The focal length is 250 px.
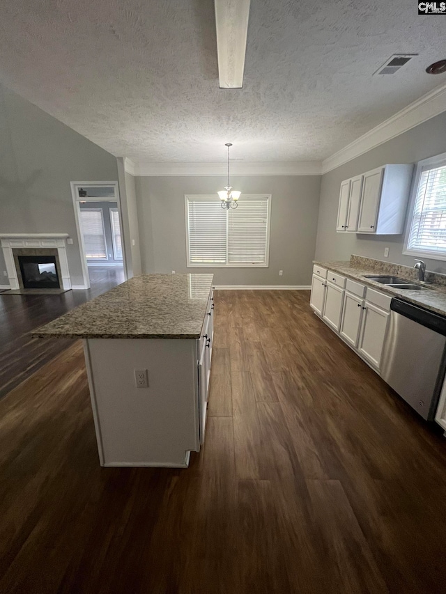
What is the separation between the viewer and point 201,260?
6.10 meters

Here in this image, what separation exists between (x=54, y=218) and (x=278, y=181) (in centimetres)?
529

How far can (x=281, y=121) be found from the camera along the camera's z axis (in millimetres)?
3268

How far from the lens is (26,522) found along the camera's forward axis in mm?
1310

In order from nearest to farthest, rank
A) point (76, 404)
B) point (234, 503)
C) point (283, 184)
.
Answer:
point (234, 503) → point (76, 404) → point (283, 184)

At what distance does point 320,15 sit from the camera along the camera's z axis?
5.21 ft

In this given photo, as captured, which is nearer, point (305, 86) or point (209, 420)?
point (209, 420)

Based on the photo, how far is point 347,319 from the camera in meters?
3.19

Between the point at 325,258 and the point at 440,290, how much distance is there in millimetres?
3134

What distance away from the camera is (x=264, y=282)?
20.1ft

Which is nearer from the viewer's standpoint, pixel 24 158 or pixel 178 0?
pixel 178 0

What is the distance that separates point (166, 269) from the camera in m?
6.18

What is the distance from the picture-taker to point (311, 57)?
1998 mm

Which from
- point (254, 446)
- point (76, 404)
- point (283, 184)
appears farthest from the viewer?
point (283, 184)

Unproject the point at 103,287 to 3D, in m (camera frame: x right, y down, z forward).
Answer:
(-3.09, -0.25, 6.57)

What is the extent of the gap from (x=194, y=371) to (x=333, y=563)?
1.08 meters

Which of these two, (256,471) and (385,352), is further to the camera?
(385,352)

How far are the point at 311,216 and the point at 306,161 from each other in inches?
44.6

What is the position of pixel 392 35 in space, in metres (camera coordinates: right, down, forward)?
(1.17, -1.80, 1.75)

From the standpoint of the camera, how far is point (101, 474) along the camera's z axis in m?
1.57

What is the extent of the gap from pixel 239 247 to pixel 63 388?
455cm

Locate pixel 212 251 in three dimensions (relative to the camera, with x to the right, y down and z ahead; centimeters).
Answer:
(-26, -108, 604)

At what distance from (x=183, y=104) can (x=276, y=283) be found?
418cm
